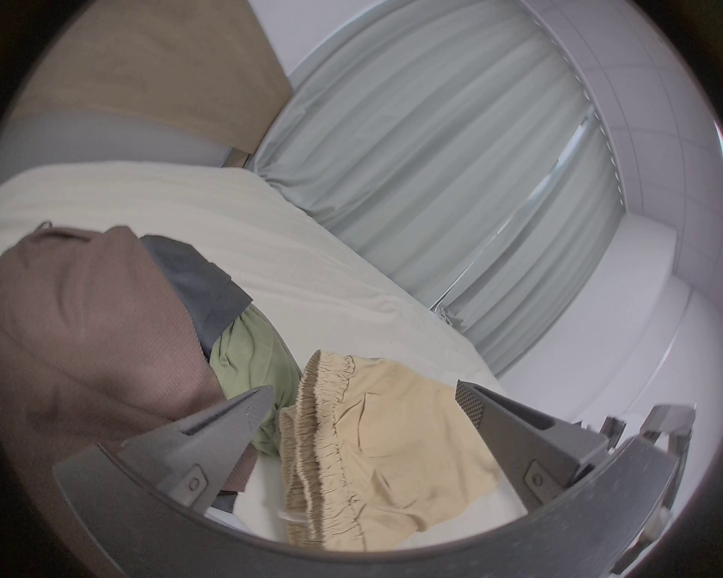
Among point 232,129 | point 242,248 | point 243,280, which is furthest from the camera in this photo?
point 232,129

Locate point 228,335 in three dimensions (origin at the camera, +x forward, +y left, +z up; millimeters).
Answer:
(151, 118, -41)

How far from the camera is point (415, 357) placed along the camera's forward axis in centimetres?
50.0

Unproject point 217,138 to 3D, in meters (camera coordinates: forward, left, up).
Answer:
(0.499, 0.525, 0.553)

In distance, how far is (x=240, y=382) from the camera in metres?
0.134

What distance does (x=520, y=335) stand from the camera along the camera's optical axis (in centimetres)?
150.1

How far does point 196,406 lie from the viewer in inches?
3.67

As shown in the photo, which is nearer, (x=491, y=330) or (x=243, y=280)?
(x=243, y=280)

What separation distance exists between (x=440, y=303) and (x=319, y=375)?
136.0cm

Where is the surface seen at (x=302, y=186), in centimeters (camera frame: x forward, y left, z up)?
(92.8, 30.8, 54.1)

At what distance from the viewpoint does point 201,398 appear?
100mm

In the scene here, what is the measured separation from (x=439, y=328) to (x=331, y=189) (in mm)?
957

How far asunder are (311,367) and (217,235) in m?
0.310

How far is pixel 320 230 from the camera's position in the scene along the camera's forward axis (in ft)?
2.988

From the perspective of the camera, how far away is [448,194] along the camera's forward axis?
3.254ft

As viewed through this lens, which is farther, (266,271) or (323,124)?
(323,124)

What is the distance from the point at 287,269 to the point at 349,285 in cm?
22.6

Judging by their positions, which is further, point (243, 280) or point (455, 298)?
point (455, 298)

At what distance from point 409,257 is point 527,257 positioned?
0.938 m

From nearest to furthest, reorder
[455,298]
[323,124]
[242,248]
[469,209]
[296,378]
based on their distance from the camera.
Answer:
[296,378], [242,248], [323,124], [469,209], [455,298]

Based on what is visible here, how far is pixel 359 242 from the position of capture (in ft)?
3.629

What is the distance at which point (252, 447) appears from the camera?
113mm

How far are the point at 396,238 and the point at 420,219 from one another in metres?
0.177
